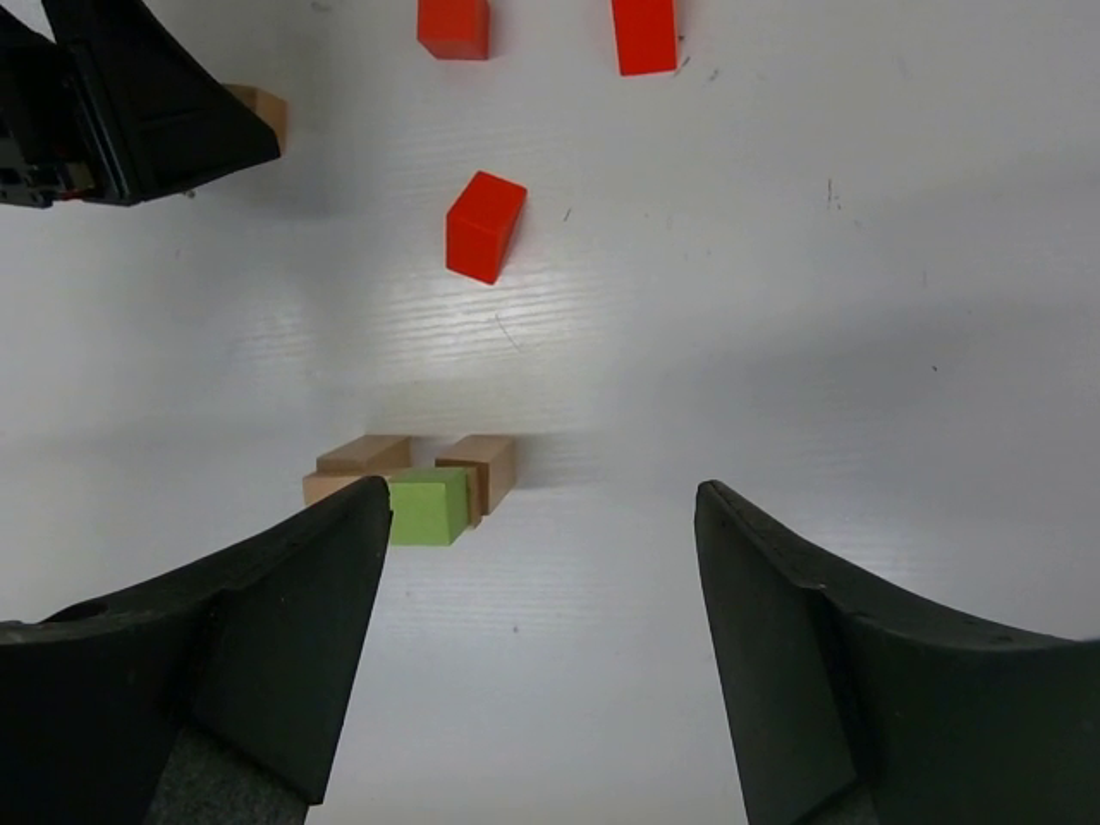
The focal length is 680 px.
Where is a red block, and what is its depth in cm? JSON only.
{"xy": [483, 215], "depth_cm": 29.8}
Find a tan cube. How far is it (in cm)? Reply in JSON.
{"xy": [487, 454], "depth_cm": 30.0}
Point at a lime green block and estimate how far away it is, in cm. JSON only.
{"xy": [430, 506], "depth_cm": 25.1}
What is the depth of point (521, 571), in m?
0.345
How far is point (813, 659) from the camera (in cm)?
7.8
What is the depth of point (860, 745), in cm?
6.6
